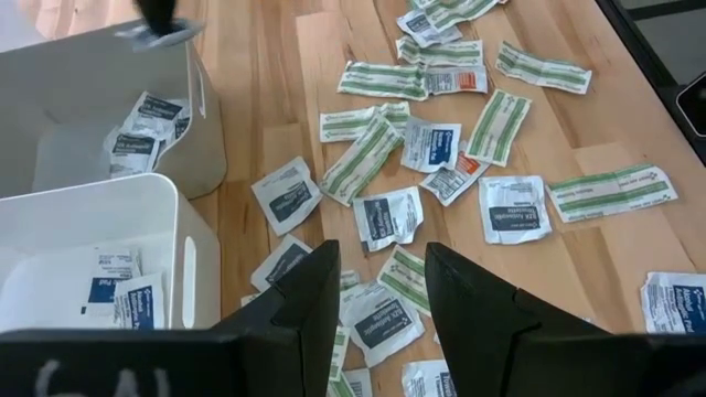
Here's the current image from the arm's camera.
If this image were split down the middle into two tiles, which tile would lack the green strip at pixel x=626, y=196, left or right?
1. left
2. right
1
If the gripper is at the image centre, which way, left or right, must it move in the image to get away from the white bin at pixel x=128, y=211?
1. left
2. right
2
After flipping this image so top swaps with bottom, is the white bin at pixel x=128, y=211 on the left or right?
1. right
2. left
2
